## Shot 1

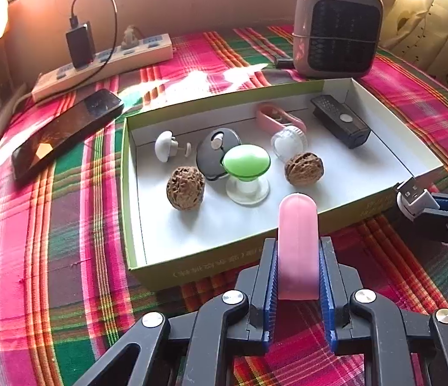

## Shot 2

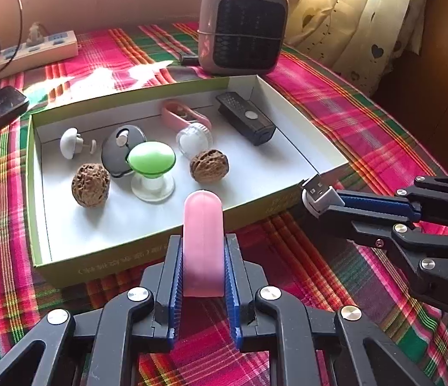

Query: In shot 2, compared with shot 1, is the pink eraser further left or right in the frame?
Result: left
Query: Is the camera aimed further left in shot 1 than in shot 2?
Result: yes
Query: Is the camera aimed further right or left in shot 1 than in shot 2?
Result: left
